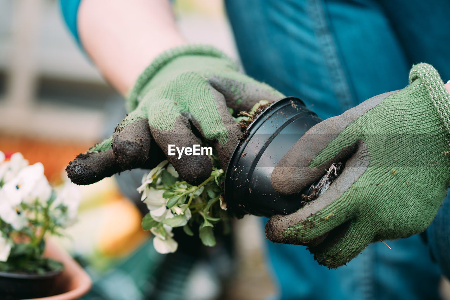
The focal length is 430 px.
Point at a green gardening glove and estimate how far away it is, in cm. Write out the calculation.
Location: (174, 115)
Opposite edges: (73, 180), (242, 74)
Apparent span = sqrt((242 - 73)**2 + (180 - 74)**2) = 199 px
Real span ~ 15.2 cm
Depth = focal length * real span / apparent span = 430 * 15.2 / 199 = 32.8 cm
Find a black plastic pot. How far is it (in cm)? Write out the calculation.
Location: (265, 159)
Opposite edges: (242, 214), (292, 97)
Apparent span = sqrt((292 - 242)**2 + (214 - 97)**2) = 127 px
Real span ~ 9.3 cm
Depth = focal length * real span / apparent span = 430 * 9.3 / 127 = 31.5 cm
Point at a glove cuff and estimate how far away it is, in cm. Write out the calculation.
Location: (164, 62)
Opposite edges: (126, 97), (212, 46)
Apparent span = sqrt((212 - 126)**2 + (97 - 46)**2) = 100 px
Real span ~ 9.3 cm
Depth = focal length * real span / apparent span = 430 * 9.3 / 100 = 40.0 cm
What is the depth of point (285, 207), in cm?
31.3
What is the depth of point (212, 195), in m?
0.34
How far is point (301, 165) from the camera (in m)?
0.30
